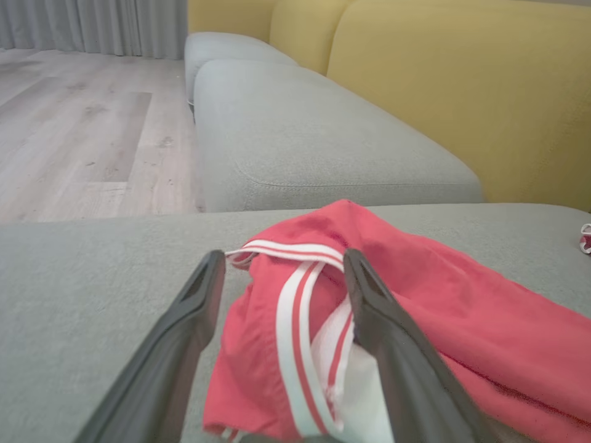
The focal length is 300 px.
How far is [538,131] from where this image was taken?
24.40 inches

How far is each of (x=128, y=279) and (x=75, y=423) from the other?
0.11m

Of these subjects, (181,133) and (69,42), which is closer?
(181,133)

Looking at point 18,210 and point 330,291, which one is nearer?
point 330,291

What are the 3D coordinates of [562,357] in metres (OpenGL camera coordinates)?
(0.189, -0.096, -0.208)

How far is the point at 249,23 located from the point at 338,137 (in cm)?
225.2

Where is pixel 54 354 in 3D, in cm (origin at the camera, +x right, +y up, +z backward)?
(-14.8, -8.1, -17.1)

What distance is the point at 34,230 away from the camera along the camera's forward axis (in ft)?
0.92

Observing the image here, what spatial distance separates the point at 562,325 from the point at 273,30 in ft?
8.63

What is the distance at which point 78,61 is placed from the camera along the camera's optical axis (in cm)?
247.0

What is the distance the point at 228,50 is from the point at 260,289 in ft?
5.48

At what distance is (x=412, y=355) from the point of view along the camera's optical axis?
0.220ft

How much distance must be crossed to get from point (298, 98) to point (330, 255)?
2.498 ft

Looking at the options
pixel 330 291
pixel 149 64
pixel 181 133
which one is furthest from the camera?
pixel 149 64

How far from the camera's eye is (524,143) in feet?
2.12

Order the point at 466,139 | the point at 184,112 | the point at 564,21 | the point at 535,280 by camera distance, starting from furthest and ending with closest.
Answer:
the point at 184,112
the point at 466,139
the point at 564,21
the point at 535,280

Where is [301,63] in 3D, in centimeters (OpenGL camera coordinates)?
(3.4, 90.9, -176.0)

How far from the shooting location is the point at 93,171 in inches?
42.24

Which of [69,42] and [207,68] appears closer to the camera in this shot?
[207,68]

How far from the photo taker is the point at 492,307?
245mm

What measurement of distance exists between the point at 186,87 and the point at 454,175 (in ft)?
4.79

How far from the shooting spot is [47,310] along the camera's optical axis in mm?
195

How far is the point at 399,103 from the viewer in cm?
99.8
